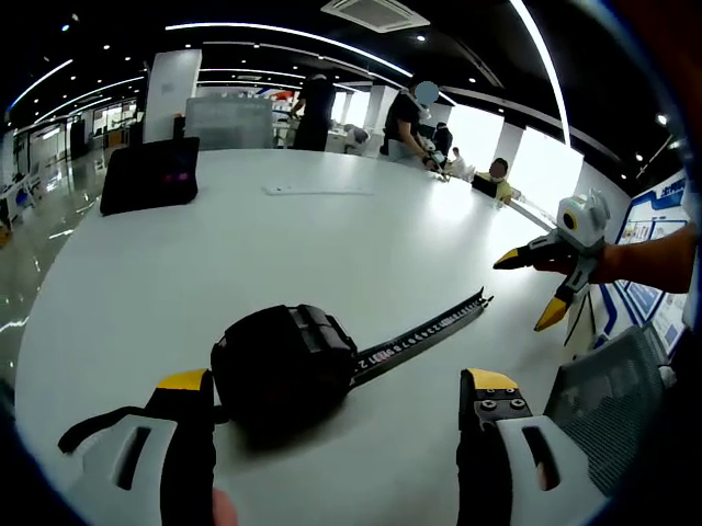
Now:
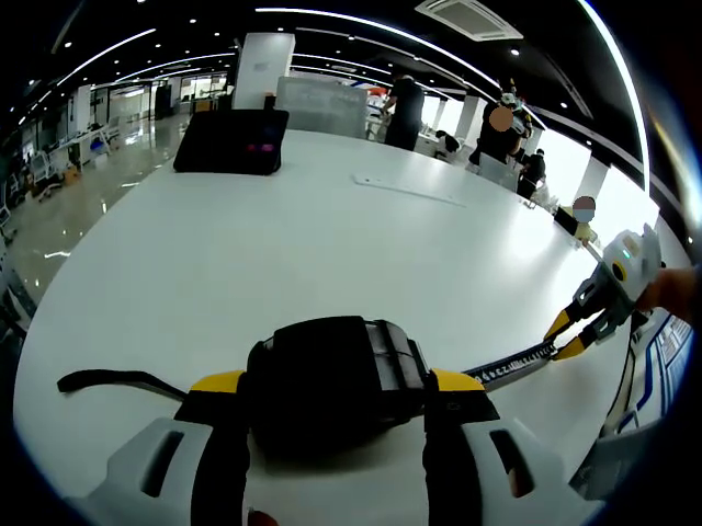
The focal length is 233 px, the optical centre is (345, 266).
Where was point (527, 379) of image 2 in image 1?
[462, 331]
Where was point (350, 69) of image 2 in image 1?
[255, 77]
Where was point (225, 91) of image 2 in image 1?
[135, 118]
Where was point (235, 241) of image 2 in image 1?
[172, 272]
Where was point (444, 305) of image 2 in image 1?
[370, 286]
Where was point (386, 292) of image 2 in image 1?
[314, 287]
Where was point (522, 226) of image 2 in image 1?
[439, 200]
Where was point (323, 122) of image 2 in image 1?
[232, 137]
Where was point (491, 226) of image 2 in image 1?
[406, 206]
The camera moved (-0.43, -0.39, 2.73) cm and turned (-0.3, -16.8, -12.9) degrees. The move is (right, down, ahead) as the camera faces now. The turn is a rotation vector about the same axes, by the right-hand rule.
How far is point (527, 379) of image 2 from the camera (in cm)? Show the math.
Match in image 1: (462, 331)
Lens distortion: too large to triangulate
Depth ≈ 17.4 cm
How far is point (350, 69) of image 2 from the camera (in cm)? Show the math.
Match in image 1: (255, 77)
Lens distortion: too large to triangulate
Depth ≈ 459.3 cm
